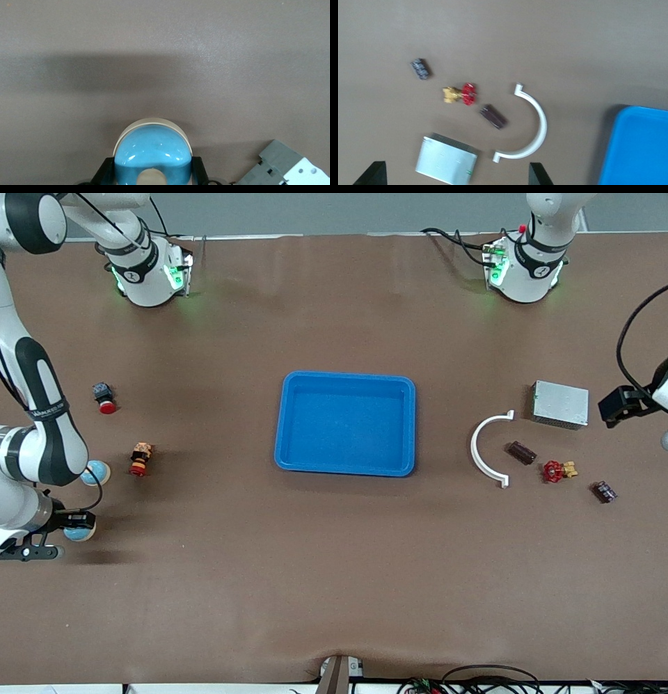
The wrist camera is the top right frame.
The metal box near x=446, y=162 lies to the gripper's left.
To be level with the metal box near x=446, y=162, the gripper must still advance 406 mm.
